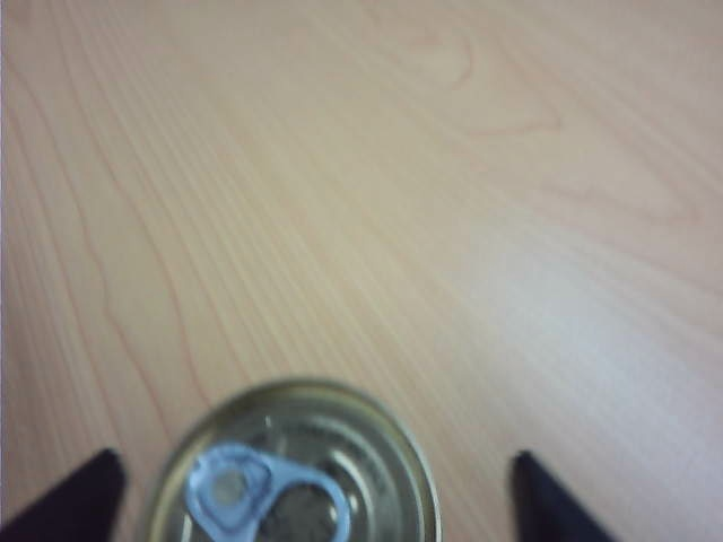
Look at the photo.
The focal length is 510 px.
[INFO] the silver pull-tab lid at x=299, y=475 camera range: 13.4 cm
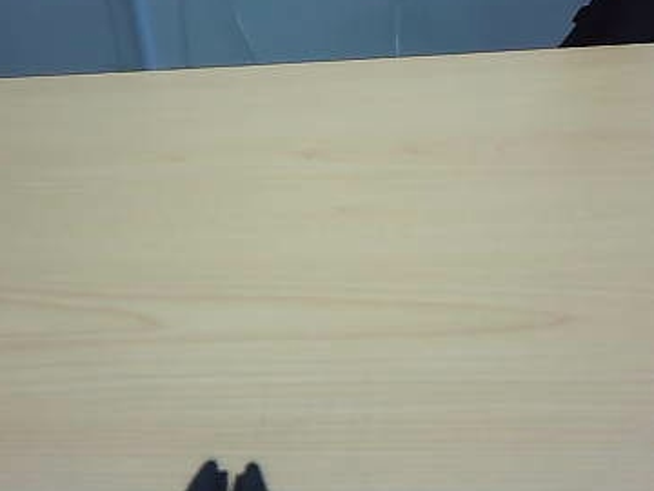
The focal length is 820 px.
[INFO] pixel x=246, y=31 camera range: 201.2 cm
